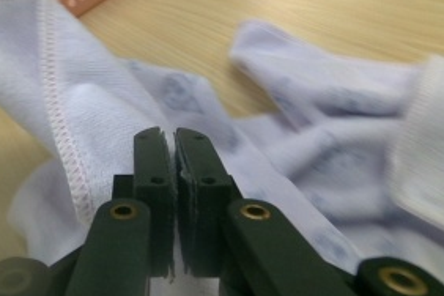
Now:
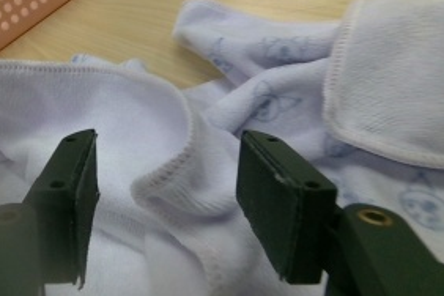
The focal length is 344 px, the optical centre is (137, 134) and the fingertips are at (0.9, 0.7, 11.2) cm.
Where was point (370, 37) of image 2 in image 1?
out of view
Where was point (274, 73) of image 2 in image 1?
[340, 126]
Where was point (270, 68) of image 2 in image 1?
[333, 118]
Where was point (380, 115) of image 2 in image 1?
out of view
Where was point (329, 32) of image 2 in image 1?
[397, 88]
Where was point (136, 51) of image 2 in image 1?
[186, 64]
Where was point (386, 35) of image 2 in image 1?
out of view
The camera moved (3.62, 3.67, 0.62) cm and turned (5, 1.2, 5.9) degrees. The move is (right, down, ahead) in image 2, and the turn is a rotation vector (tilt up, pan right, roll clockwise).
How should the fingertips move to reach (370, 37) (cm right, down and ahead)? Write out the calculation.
Match in image 1: out of view, so can't triangulate
Estimated depth ≈ 17.8 cm
Right of the camera ≈ 12.2 cm
Down from the camera ≈ -5.1 cm
From the fingertips = (right, down, depth) − fingertips = (12.2, -5.1, 17.8) − (0.9, 0.7, 11.2) = (11.3, -5.8, 6.6) cm
Between the fingers? no
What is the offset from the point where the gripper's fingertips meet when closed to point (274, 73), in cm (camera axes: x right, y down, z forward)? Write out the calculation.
Match in image 1: (340, 126)
Lens distortion: small
Without the rotation = (340, 126) rotated by (-5, -1.2, -5.9) degrees = (330, 136)
Shift in y = 136 − 73 = 63 px
Pixels from centre = 136 − 134 = 2 px
Depth = (focal length × move down − pixels from centre × move ahead) ÷ shift = (344 × 3.67 − 2 × 0.62) ÷ 63 = (1262.48 − 1.24) ÷ 63 = 1261.24 ÷ 63 = 20.0 cm
Right of the camera = (x − centre x) × depth ÷ focal length = (274 − 137) × 20.0 ÷ 344 = 8.0 cm
Down from the camera = (y − centre y) × depth ÷ focal length = (73 − 134) × 20.0 ÷ 344 = -3.5 cm
From the fingertips = (right, down, depth) − fingertips = (8.0, -3.5, 20.0) − (0.9, 0.7, 11.2) = (7.1, -4.2, 8.8) cm
Between the fingers? no
